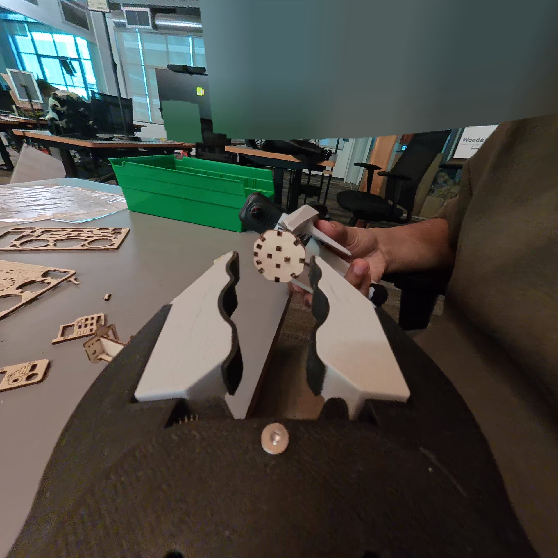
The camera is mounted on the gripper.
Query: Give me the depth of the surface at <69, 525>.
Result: Roughly 3.9 cm.
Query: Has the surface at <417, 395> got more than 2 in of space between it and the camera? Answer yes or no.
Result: Yes.
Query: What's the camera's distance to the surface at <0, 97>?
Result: Roughly 343.1 cm.
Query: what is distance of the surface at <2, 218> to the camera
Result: Roughly 41.1 cm.
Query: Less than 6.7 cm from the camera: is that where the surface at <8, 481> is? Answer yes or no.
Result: No.
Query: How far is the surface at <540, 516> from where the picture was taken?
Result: Roughly 11.6 cm.
